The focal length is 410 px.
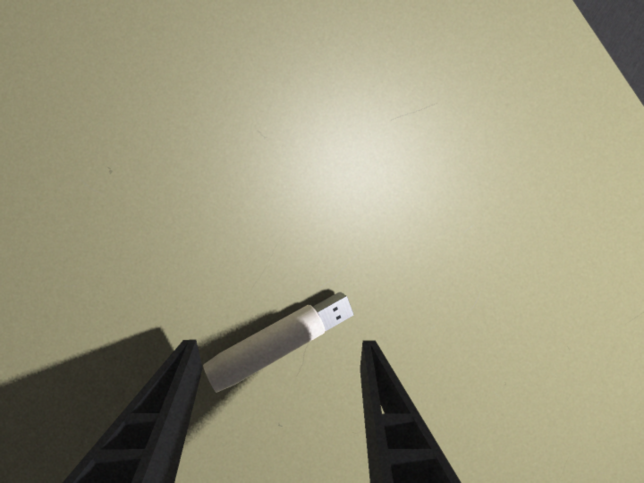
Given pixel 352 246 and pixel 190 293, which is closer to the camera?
pixel 190 293

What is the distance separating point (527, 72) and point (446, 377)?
132 millimetres

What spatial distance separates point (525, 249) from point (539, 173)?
3.4cm

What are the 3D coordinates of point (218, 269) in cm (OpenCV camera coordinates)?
(-3.3, 0.9, 13.2)

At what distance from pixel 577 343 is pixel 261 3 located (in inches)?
8.62

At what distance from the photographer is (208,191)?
12.5cm

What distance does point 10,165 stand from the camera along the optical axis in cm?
10.4

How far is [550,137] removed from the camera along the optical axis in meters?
0.178

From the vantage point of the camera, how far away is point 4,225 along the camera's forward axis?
0.349 feet

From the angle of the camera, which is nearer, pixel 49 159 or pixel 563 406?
pixel 49 159

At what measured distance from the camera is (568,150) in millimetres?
184

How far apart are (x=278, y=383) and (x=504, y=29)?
0.156 meters

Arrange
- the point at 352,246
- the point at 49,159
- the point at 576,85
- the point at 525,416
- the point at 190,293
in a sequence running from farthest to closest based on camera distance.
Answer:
1. the point at 525,416
2. the point at 576,85
3. the point at 352,246
4. the point at 190,293
5. the point at 49,159

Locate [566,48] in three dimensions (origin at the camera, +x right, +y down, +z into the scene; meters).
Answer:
(0.101, -0.079, 0.170)

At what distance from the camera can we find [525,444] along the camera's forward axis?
0.220 metres

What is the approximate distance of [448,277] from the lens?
0.564 feet

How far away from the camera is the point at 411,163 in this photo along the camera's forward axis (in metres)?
0.152
